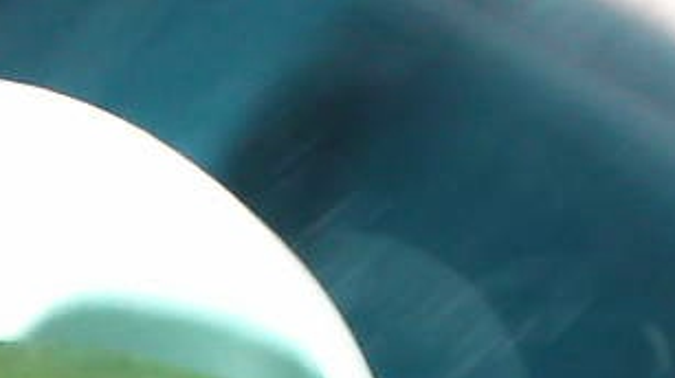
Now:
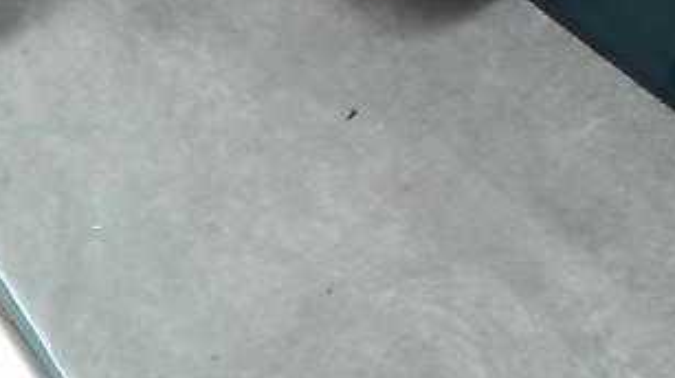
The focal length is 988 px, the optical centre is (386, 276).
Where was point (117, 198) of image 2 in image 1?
out of view
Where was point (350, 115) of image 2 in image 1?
out of view
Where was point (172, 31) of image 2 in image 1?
out of view
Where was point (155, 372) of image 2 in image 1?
out of view
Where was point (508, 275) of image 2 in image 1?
out of view
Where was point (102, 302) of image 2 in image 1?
out of view
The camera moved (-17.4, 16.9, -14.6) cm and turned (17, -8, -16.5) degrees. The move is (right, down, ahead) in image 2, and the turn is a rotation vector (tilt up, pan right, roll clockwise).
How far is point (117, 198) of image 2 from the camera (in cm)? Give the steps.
In image 1: out of view, so can't triangulate
Depth by eye ≈ 41.5 cm
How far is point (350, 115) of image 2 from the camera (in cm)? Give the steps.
In image 1: out of view, so can't triangulate
Depth by eye ≈ 40.2 cm
